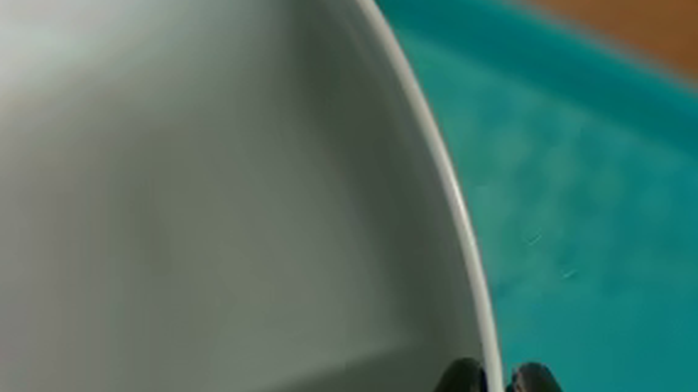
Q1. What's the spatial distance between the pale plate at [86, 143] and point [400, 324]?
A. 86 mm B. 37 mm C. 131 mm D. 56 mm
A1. D

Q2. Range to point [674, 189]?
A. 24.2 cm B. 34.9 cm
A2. A

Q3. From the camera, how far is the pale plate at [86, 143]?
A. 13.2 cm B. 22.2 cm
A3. A

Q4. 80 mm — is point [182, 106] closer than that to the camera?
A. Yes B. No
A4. B

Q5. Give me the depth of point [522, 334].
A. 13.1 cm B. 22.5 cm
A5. B

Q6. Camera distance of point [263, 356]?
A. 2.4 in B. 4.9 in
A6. B

